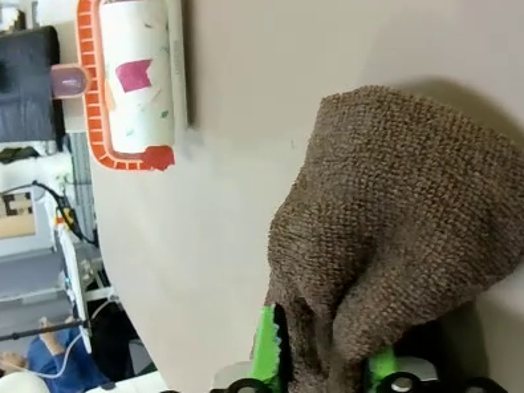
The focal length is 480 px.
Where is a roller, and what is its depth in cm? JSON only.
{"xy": [128, 24], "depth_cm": 28.5}
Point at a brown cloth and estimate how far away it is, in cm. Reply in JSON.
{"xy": [413, 207], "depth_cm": 11.1}
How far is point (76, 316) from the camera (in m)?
2.338
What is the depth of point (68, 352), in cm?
245.5
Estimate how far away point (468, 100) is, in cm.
13.2
